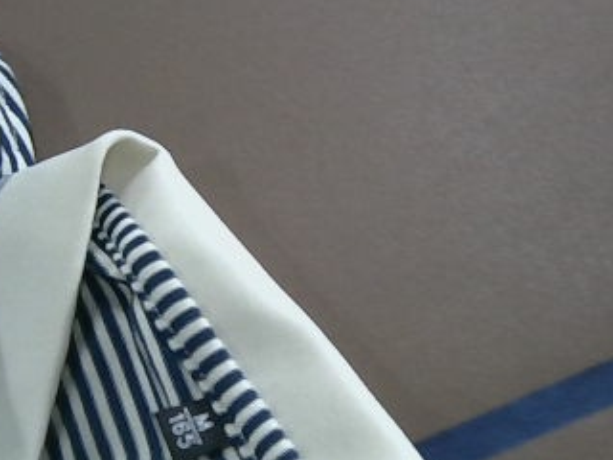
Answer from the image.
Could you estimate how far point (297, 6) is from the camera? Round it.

approximately 0.28 metres

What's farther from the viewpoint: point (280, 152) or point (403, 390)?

point (280, 152)

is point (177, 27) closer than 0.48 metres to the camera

yes

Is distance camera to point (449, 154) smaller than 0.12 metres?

no

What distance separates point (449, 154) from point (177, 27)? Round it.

approximately 0.10 metres

